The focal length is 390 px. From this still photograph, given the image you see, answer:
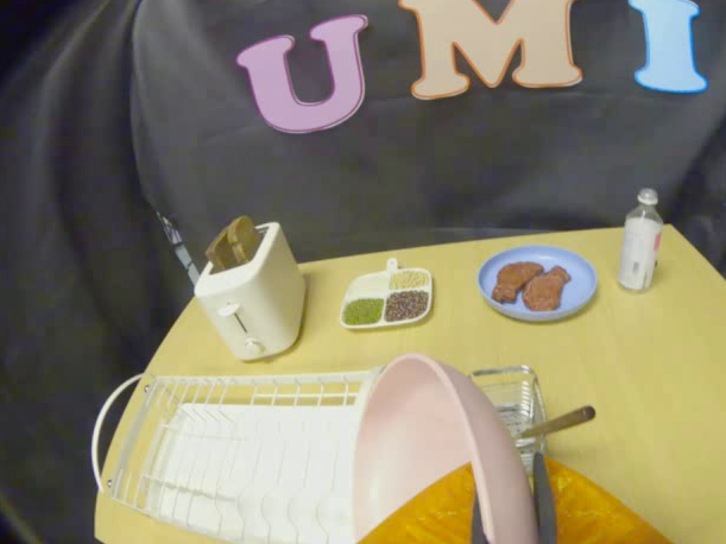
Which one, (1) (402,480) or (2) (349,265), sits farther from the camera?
(2) (349,265)

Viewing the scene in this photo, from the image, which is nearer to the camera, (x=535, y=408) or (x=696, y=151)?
(x=535, y=408)

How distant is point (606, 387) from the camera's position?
391 mm

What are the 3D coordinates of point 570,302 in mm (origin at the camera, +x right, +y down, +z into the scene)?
(321, 52, 541)

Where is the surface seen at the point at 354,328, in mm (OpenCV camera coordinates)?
(-16, 104, 639)

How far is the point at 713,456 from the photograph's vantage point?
0.796 ft

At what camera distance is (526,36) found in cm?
60.1

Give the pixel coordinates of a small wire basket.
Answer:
(513, 393)

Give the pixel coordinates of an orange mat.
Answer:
(600,518)

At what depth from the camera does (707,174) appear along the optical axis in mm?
600

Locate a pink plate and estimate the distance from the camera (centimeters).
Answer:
(416, 453), 21.1 centimeters

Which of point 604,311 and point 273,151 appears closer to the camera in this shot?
point 604,311

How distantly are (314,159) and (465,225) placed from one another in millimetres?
407

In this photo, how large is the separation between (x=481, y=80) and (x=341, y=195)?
1.419 ft

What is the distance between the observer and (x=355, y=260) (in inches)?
35.29

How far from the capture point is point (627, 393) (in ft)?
1.214

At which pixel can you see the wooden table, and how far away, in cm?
(701, 393), 32.0 cm

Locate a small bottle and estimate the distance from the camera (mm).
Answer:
[641,240], 475 mm

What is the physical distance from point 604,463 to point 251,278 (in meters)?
0.551

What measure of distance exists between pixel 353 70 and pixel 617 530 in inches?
35.30

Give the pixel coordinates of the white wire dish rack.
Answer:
[226, 453]

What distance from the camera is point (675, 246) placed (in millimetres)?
621

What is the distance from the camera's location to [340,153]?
868mm
